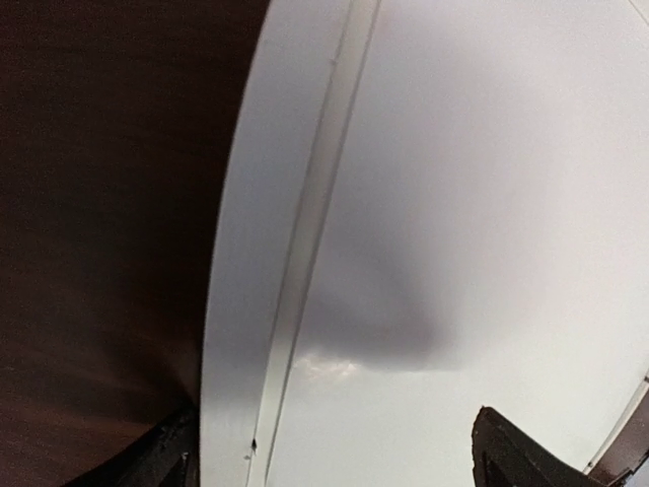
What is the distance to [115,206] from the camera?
0.223 feet

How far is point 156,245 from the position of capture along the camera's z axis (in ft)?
0.242

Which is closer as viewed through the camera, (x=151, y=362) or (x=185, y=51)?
(x=185, y=51)

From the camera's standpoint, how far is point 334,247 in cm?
8.1

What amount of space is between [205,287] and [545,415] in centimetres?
16.2

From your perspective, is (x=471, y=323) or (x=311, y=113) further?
(x=471, y=323)

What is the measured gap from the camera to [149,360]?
0.083 m

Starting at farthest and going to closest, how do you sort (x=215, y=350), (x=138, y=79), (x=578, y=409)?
1. (x=578, y=409)
2. (x=215, y=350)
3. (x=138, y=79)

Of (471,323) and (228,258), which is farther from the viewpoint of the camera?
(471,323)

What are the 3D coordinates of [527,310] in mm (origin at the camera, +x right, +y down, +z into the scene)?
(68, 20, 105)

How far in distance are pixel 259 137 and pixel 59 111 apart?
0.162 feet

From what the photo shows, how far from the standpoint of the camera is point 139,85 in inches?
2.39

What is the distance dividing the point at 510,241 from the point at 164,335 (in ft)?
0.337

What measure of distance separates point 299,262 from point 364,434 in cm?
6.8

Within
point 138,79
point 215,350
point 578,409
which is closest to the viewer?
point 138,79

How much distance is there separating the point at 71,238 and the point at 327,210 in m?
0.064

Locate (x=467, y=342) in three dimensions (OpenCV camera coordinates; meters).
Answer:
(0.044, 0.029, 0.102)

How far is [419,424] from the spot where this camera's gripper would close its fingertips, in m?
0.036

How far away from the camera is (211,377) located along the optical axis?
8.6 centimetres

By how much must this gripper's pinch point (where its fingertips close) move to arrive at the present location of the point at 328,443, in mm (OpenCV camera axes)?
(-3, 11, 11)

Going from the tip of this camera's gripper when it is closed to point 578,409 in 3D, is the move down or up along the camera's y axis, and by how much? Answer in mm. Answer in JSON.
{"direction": "down", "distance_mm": 34}

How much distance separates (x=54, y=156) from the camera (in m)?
0.060

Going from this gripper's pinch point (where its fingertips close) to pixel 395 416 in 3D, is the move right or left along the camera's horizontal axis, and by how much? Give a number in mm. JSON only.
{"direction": "right", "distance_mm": 20}

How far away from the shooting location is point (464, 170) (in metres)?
0.083

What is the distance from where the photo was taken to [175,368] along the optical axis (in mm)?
86

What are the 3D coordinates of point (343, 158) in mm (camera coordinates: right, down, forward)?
(2, -21, 75)

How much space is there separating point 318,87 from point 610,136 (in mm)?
111
